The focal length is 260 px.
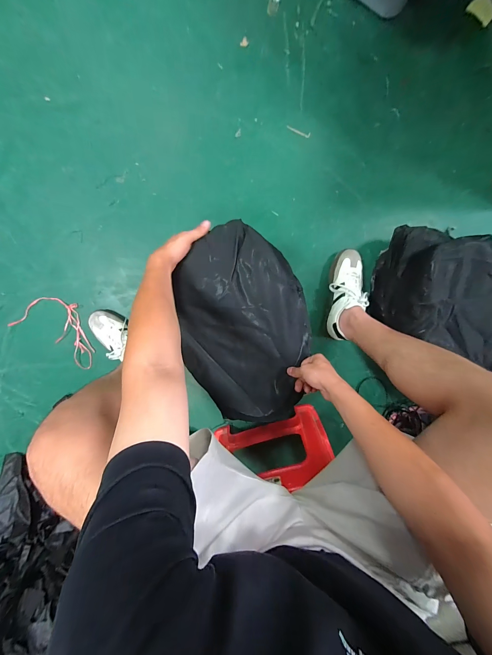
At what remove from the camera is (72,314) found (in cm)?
80.0

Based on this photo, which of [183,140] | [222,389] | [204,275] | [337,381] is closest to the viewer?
[337,381]

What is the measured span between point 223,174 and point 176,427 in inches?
28.85

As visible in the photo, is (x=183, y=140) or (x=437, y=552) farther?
(x=183, y=140)

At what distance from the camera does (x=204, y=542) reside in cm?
37.8

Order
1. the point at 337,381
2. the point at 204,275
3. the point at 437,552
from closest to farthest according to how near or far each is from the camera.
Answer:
1. the point at 437,552
2. the point at 337,381
3. the point at 204,275

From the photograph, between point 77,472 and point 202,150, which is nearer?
point 77,472

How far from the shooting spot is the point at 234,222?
1.806ft

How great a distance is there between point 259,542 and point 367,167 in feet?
3.17

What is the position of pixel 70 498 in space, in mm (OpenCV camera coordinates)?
(-213, 207, 310)

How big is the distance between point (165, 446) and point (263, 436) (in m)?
0.55

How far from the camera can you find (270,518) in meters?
0.44

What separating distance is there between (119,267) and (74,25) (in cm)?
66.0

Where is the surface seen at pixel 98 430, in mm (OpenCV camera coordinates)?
(-193, 136, 337)

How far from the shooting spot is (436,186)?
0.80m

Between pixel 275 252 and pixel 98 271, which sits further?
pixel 98 271

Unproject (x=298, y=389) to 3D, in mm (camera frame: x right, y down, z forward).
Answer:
(114, 135, 557)

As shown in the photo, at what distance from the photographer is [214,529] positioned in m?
0.39

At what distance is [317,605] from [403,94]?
1.14 m

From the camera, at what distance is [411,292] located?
0.65m

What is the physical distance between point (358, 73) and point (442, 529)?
106.0 cm

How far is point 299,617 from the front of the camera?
0.21m

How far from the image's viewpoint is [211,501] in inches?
16.32
